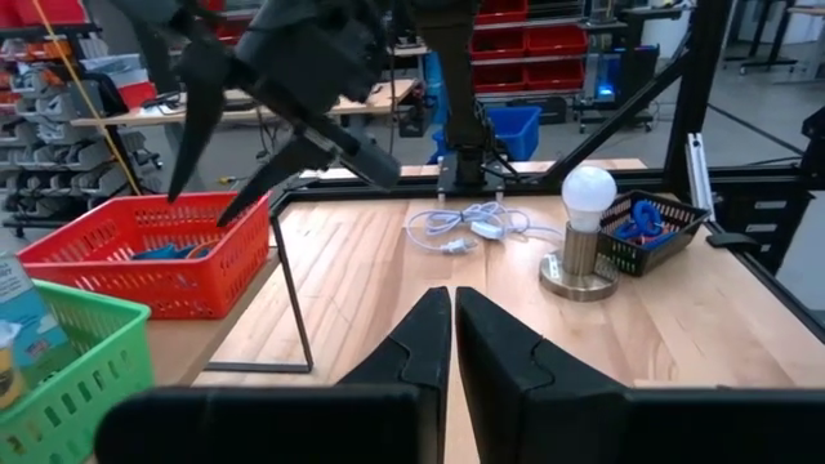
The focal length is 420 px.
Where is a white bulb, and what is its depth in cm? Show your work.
Position in the image: (588, 187)
Edges: (589, 166), (589, 231)
Span in the image = 231 - 166 = 65 px
True span ≈ 7.7 cm
Distance from the camera = focal length * true span / span in the image = 420 * 7.7 / 65 = 49.8 cm
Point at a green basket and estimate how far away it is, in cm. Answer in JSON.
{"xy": [49, 423], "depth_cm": 18.9}
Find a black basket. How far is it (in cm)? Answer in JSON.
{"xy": [637, 259], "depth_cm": 52.2}
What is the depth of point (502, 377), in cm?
6.7
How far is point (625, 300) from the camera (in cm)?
50.1
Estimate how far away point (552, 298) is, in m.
0.517
